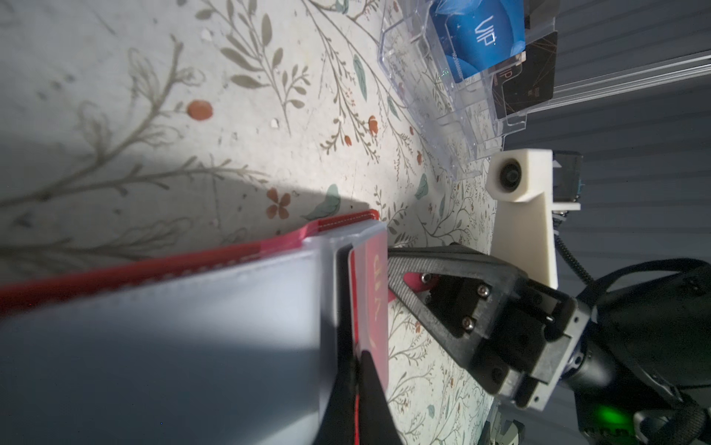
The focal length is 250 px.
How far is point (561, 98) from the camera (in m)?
0.672
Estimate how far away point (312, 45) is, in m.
0.116
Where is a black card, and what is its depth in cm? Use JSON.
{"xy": [522, 91], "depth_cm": 25.4}
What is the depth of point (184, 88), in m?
0.074
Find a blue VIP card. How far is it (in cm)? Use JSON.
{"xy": [480, 26], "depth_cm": 18.0}
